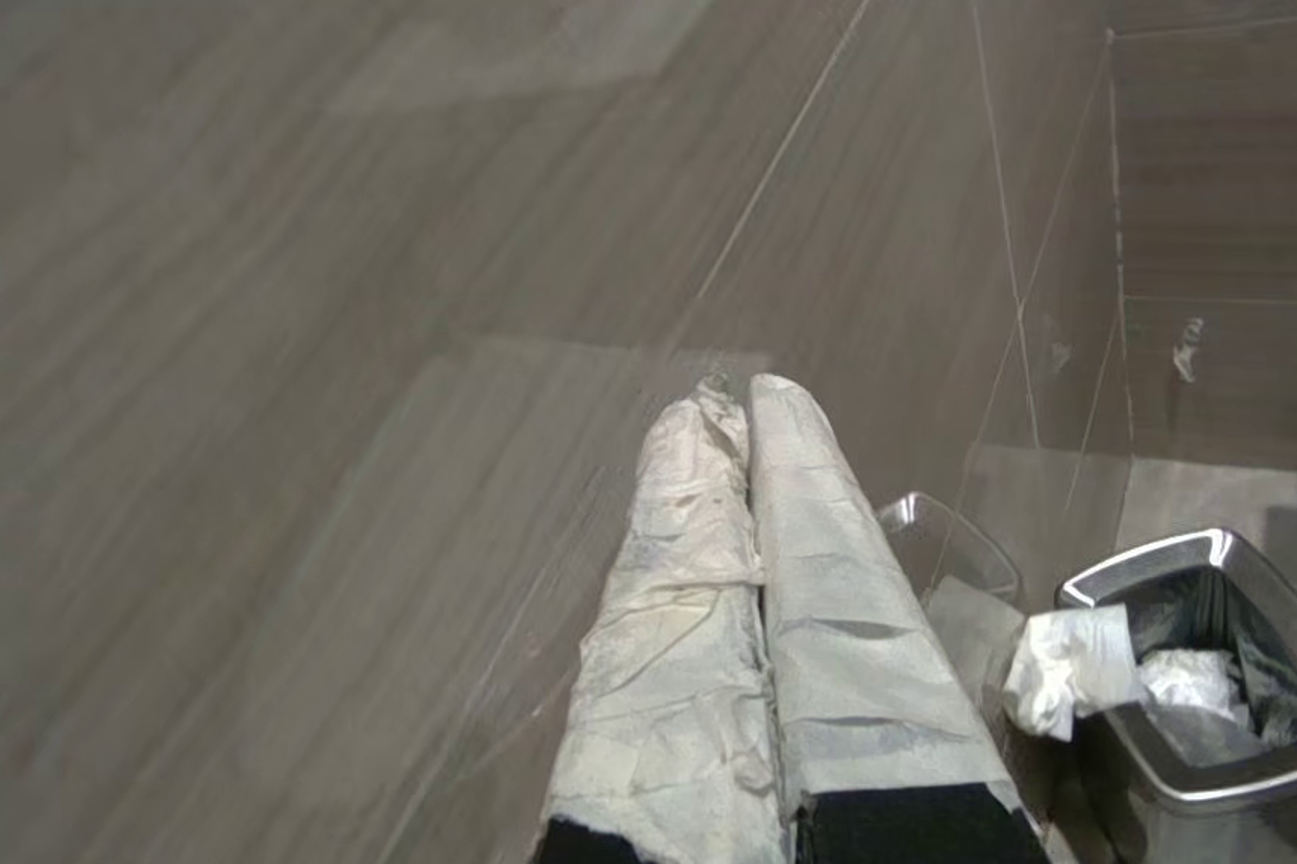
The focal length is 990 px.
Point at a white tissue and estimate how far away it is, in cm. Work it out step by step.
Location: (1074, 668)
Edges: (1055, 612), (1079, 717)
Size in pixels = sqrt((1079 - 1055)^2 + (717 - 612)^2) = 108 px
True size ≈ 8.6 cm
Depth = focal length * true size / size in pixels = 990 * 8.6 / 108 = 78.8 cm
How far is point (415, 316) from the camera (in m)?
0.213
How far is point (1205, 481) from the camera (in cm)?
123.0
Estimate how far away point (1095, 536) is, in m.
1.092
